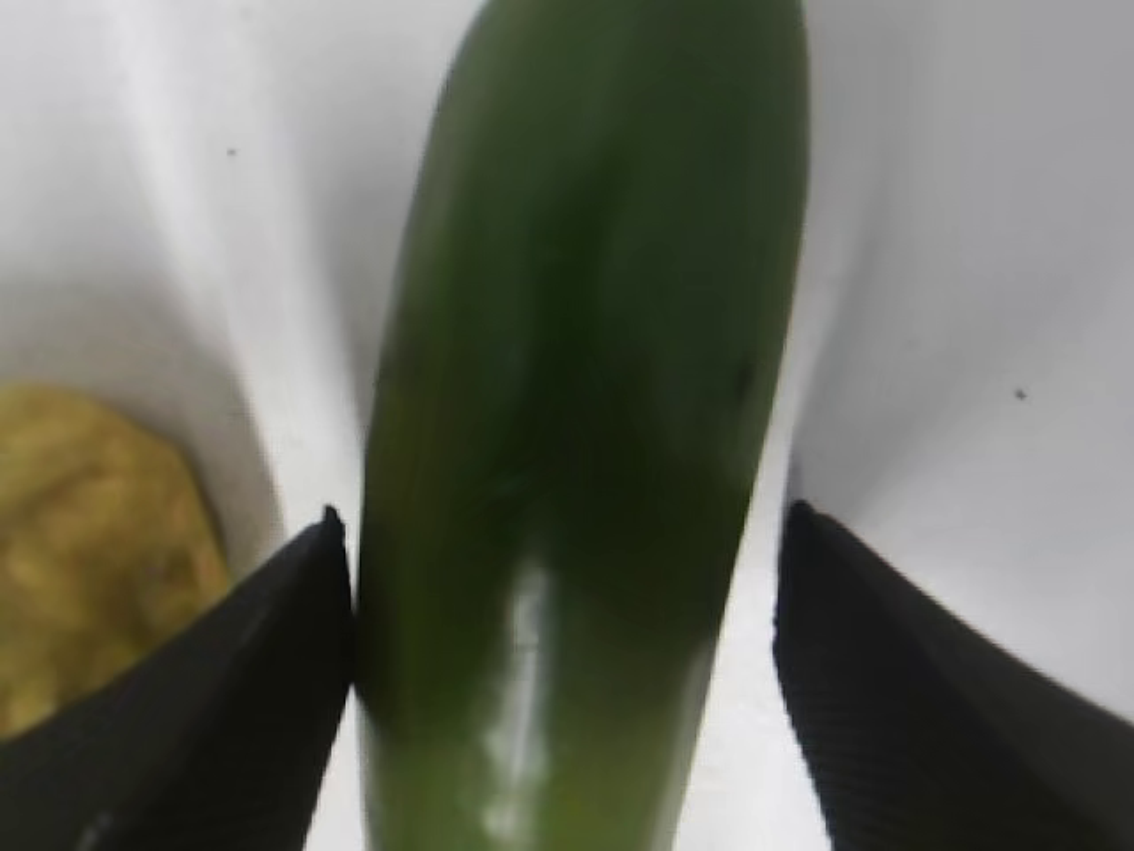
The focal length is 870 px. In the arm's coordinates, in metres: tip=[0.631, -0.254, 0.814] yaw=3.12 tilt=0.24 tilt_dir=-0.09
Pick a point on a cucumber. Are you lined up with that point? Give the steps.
Cucumber: pixel (589, 327)
Spot straight below the gripper: (562, 575)
Gap right in the picture ≈ 0.007 m
Gap up in the picture ≈ 0.045 m
Picture right, in the arm's axes = (cos(yaw), sin(yaw)) = (cos(3.12), sin(3.12)) = (-1.000, 0.022)
Picture up, in the arm's axes = (-sin(yaw), cos(yaw)) = (-0.022, -1.000)
Move = gap right × picture right + gap up × picture up = 0.007 × (-1.000, 0.022) + 0.045 × (-0.022, -1.000) = (-0.008, -0.045) m
New position = tip + move = (0.631, -0.254) + (-0.008, -0.045) = (0.623, -0.299) m
Distance to move = √((-0.008)² + (-0.045)²) = 0.046 m
Lined up (within 0.02 m)? 0.046 ≥ 0.02, so no
